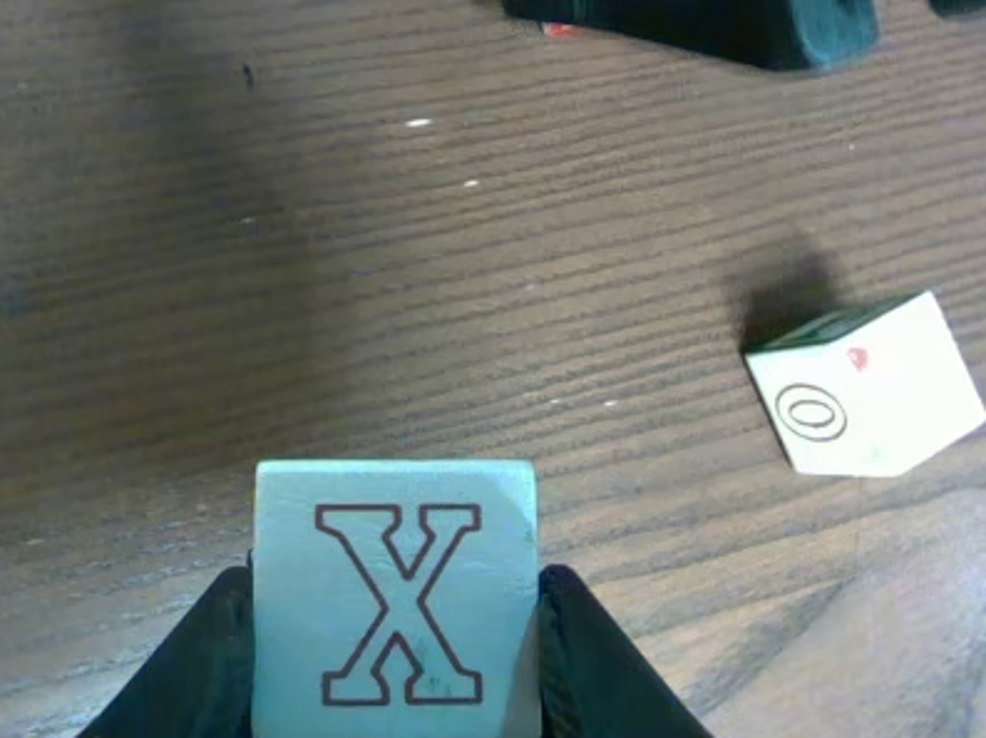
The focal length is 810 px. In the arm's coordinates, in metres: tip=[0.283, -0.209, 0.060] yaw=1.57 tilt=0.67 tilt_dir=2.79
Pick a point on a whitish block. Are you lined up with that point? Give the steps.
Whitish block: at (393, 540)
Where the gripper would land, going straight down: (383, 615)
Gap right in the image ≈ -0.002 m
Gap up in the image ≈ 0.010 m
Image right, in the arm's axes = (cos(yaw), sin(yaw)) = (cos(1.57), sin(1.57)) = (0.001, 1.000)
Image up, in the arm's axes = (-sin(yaw), cos(yaw)) = (-1.000, 0.001)
Move = gap right × image right + gap up × image up = -0.002 × (0.001, 1.000) + 0.010 × (-1.000, 0.001) = (-0.010, -0.002) m
New position = tip + move = (0.283, -0.209) + (-0.010, -0.002) = (0.273, -0.211) m
Distance to move = √((-0.010)² + (-0.002)²) = 0.010 m
Lined up (within 0.02 m)? 0.010 < 0.02, so yes
